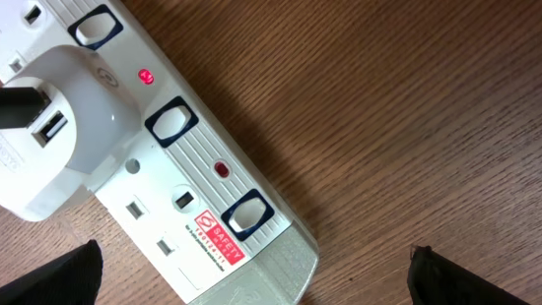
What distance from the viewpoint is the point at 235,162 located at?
5.67 inches

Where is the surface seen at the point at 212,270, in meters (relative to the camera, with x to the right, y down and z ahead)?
(-0.027, 0.054, 0.146)

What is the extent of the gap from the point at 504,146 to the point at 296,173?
0.096 metres

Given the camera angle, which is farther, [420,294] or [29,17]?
[29,17]

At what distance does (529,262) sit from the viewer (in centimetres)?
15.8

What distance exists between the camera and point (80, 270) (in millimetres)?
82

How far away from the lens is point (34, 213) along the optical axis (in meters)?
0.120

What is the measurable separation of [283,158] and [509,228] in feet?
0.367

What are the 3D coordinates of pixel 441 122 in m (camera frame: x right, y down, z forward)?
(0.079, -0.014, 0.151)

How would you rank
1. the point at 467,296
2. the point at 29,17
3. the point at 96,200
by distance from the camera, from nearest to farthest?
the point at 467,296 < the point at 29,17 < the point at 96,200

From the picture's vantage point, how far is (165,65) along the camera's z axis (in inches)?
5.64

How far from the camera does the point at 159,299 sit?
0.598 ft

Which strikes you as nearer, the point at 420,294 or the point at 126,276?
the point at 420,294

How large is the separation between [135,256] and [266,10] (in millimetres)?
150

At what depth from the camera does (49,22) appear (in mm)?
136

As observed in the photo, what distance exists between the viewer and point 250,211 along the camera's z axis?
14.4 cm

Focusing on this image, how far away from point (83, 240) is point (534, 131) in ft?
0.782

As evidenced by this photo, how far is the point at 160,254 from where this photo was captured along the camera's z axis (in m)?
0.148

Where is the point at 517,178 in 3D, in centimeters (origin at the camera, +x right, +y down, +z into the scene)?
(11.4, 1.2, 15.2)

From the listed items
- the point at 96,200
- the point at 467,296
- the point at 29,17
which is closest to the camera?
the point at 467,296

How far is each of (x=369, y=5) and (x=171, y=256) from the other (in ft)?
0.481

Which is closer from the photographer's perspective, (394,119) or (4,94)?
(4,94)

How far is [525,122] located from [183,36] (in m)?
0.164
